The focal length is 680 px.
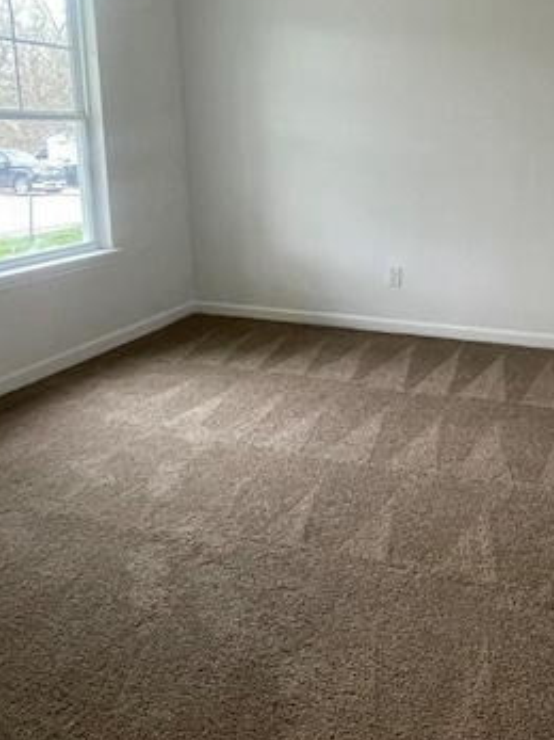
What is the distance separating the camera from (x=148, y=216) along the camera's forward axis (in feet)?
14.0

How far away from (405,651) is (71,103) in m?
3.22

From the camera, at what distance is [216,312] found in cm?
477

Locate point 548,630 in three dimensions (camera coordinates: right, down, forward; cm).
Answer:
(74, 67, 182)

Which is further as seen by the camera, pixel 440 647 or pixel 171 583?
pixel 171 583

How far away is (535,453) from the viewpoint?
2.70m

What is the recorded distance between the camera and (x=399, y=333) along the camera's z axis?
419 cm

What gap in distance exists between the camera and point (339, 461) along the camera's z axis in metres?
2.76

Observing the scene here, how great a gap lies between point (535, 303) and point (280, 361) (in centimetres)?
152

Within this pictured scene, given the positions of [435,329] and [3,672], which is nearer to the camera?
[3,672]

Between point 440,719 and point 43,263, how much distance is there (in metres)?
2.94

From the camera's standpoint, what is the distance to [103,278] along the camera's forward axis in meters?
4.05

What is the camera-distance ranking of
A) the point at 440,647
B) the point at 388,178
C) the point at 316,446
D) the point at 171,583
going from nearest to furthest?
the point at 440,647, the point at 171,583, the point at 316,446, the point at 388,178

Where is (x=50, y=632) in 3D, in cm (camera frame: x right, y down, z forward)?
(-56, 65, 202)

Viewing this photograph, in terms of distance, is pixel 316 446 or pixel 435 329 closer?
pixel 316 446

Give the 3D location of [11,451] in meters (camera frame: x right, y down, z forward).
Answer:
(-1.02, 0.28, 3.02)

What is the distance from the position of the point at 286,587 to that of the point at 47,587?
682 mm

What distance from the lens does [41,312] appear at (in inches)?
146

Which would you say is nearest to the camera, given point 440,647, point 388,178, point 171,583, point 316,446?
point 440,647

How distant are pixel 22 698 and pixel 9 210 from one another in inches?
95.1

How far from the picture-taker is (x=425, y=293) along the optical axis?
160 inches

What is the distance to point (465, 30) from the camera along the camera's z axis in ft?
11.4

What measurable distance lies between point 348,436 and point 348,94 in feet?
7.01
